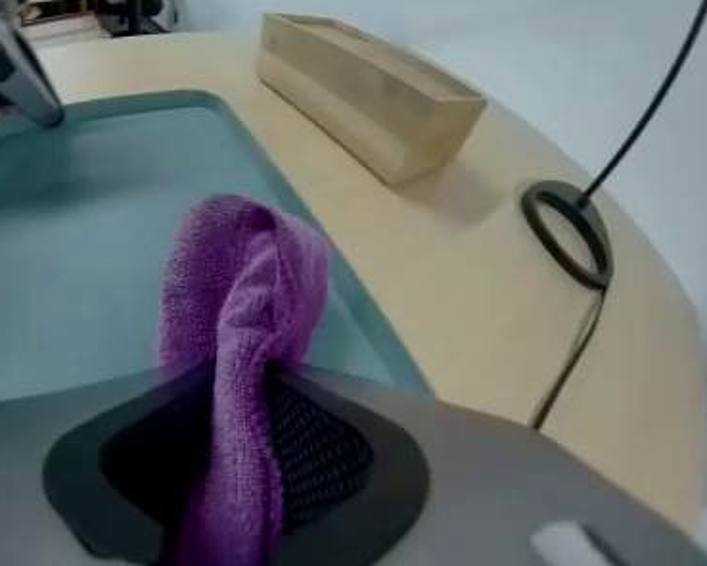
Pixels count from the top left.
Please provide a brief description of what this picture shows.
A gripper holds a fuzzy piece of fabric above a tray on a light wooden table, with a wooden box and a black cable nearby.
What's the distance from my viewpoint to point (60, 91) (centimetres)?
15.1 centimeters
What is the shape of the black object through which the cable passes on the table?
It is ring-shaped.
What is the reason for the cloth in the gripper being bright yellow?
The cloth is purple, not yellow.
Tell me the distance from the viewpoint to the purple fuzzy cloth at (248, 315). Use centimetres.
9.9 centimeters
Is it the case that point (464, 158) is closer to the camera than point (16, 116)?
no
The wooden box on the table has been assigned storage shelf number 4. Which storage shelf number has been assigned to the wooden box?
Shelf number 4.
